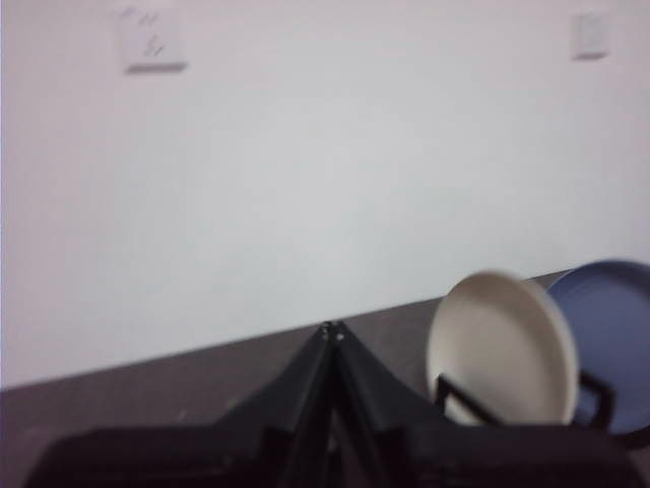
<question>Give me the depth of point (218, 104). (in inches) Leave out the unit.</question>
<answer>29</answer>
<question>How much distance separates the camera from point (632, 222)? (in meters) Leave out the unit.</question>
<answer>1.10</answer>
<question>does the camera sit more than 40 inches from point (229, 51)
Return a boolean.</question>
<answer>false</answer>
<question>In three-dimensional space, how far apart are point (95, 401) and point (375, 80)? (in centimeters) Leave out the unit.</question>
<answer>68</answer>
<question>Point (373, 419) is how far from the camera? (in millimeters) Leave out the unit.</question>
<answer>80</answer>
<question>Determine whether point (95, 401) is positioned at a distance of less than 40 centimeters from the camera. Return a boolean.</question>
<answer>false</answer>
